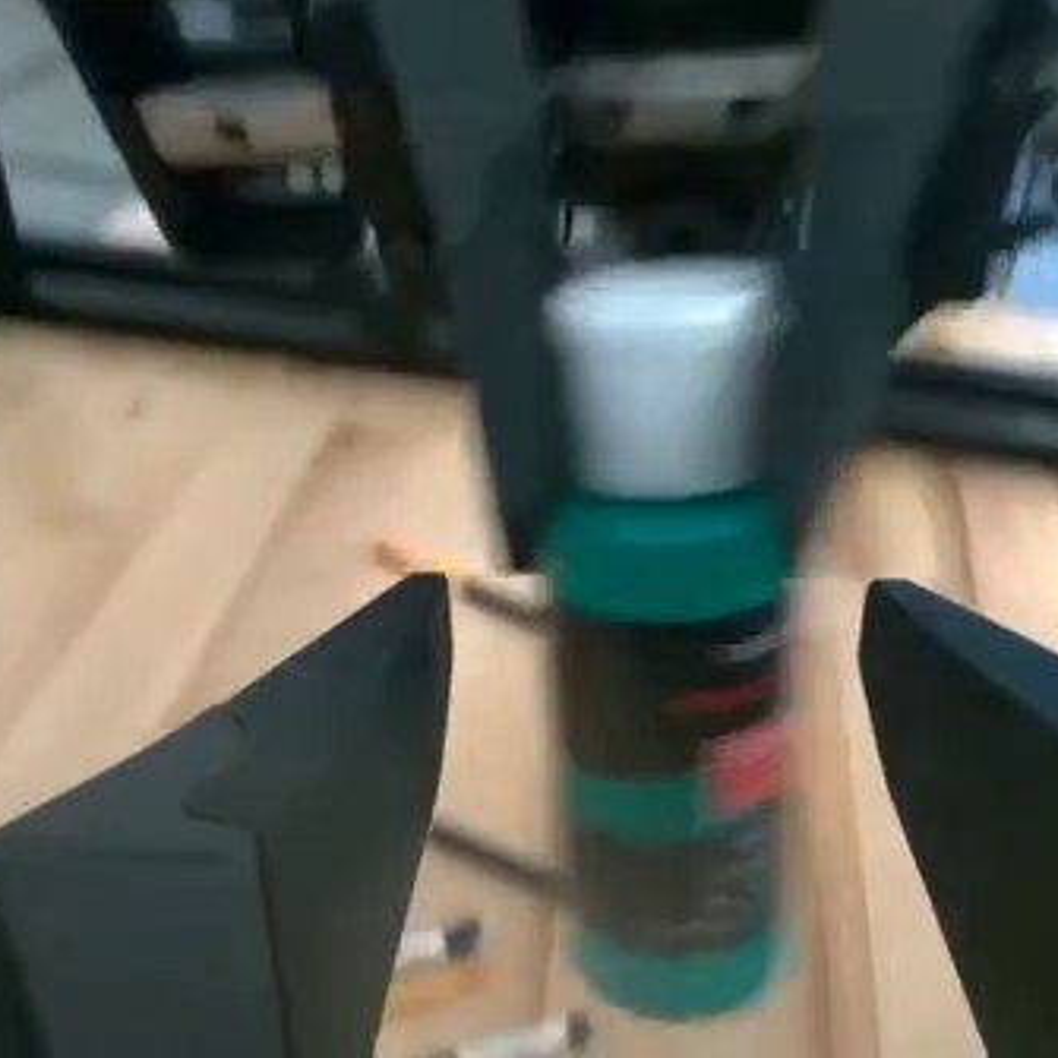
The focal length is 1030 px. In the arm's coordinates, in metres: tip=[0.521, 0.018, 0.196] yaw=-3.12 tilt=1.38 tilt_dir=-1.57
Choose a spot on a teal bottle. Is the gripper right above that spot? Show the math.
Teal bottle: pixel (664, 680)
Spot straight below the gripper: (674, 668)
Gap right in the picture ≈ -0.001 m
Gap up in the picture ≈ -0.002 m
Picture right, in the arm's axes = (cos(yaw), sin(yaw)) = (cos(-3.12), sin(-3.12)) = (-1.000, -0.022)
Picture up, in the arm's axes = (-sin(yaw), cos(yaw)) = (0.022, -1.000)
Move = gap right × picture right + gap up × picture up = -0.001 × (-1.000, -0.022) + (-0.002) × (0.022, -1.000) = (0.001, 0.002) m
Target = tip + move = (0.521, 0.018) + (0.001, 0.002) = (0.522, 0.020) m
Length of the move = √(0.001² + 0.002²) = 0.002 m
Lined up (within 0.02 m)? 0.002 < 0.02, so yes
